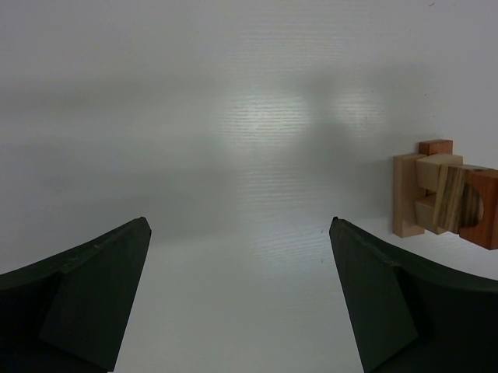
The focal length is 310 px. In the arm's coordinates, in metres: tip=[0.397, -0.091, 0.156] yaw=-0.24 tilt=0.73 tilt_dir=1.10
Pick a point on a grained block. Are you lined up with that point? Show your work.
Grained block: pixel (407, 190)
Spot straight below the gripper: (213, 182)
Gap right in the image ≈ 0.202 m
Gap up in the image ≈ -0.015 m
Image right, in the arm's axes = (cos(yaw), sin(yaw)) = (cos(-0.24), sin(-0.24)) = (0.971, -0.238)
Image up, in the arm's axes = (-sin(yaw), cos(yaw)) = (0.238, 0.971)
Move = gap right · image right + gap up · image up = 0.202 · (0.971, -0.238) + (-0.015) · (0.238, 0.971) = (0.193, -0.063) m
Target = tip + move = (0.397, -0.091) + (0.193, -0.063) = (0.590, -0.154) m
Distance to move = √(0.193² + (-0.063)²) = 0.203 m
Lined up (within 0.02 m)? 0.203 ≥ 0.02, so no
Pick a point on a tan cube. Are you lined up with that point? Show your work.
Tan cube: pixel (428, 165)
Spot straight below the gripper: (213, 182)
Gap right in the image ≈ 0.208 m
Gap up in the image ≈ 0.014 m
Image right, in the arm's axes = (cos(yaw), sin(yaw)) = (cos(-0.24), sin(-0.24)) = (0.971, -0.238)
Image up, in the arm's axes = (-sin(yaw), cos(yaw)) = (0.238, 0.971)
Move = gap right · image right + gap up · image up = 0.208 · (0.971, -0.238) + 0.014 · (0.238, 0.971) = (0.205, -0.036) m
Target = tip + move = (0.397, -0.091) + (0.205, -0.036) = (0.602, -0.127) m
Distance to move = √(0.205² + (-0.036)²) = 0.208 m
Lined up (within 0.02 m)? 0.208 ≥ 0.02, so no
